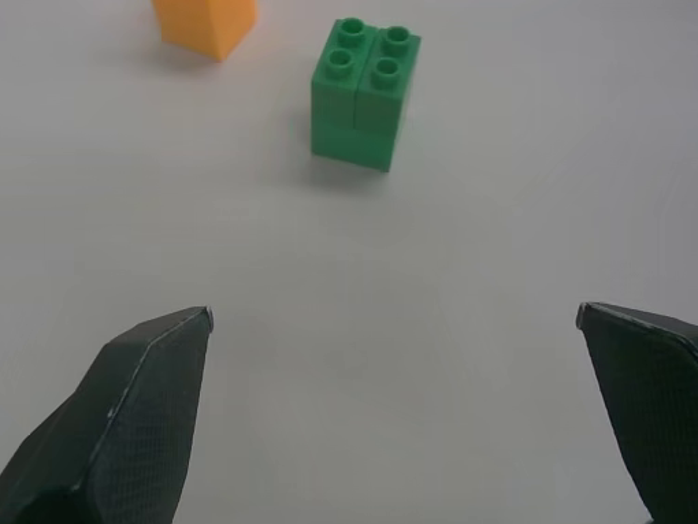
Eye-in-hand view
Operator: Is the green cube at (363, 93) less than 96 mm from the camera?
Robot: No
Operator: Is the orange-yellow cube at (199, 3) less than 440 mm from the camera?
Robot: Yes
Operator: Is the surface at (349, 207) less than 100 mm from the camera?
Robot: No
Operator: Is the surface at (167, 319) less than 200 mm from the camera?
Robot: Yes
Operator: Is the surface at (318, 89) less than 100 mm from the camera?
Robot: No
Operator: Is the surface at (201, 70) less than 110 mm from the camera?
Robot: No
